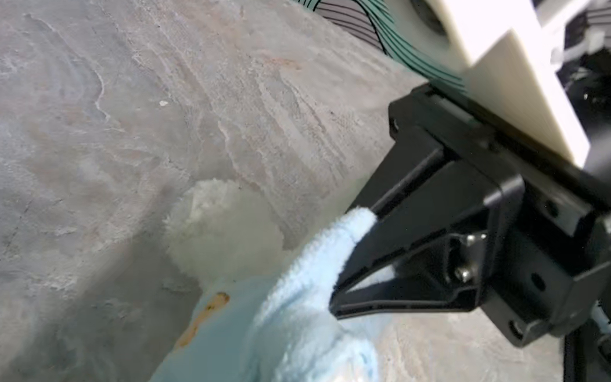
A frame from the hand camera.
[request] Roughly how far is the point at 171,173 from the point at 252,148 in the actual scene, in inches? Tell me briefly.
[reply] 3.4in
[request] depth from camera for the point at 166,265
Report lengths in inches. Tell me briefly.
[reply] 12.0in from the camera.
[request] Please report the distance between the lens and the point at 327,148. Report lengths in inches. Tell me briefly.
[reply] Estimated at 17.2in.
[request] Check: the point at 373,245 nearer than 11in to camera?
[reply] yes
